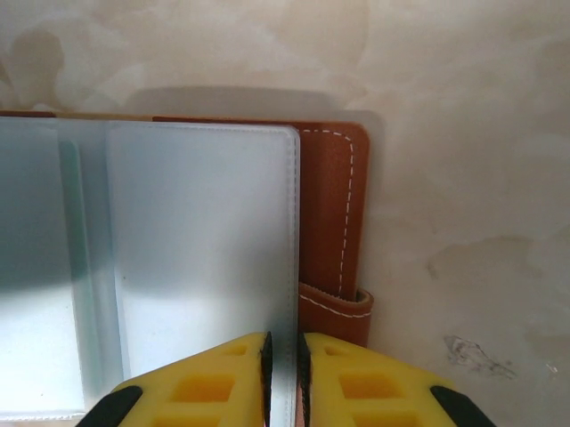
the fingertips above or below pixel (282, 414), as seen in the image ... above
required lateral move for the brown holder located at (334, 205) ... right
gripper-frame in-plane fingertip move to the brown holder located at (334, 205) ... 0.4 inches right; 1.5 inches up
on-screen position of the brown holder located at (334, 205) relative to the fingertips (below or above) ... above
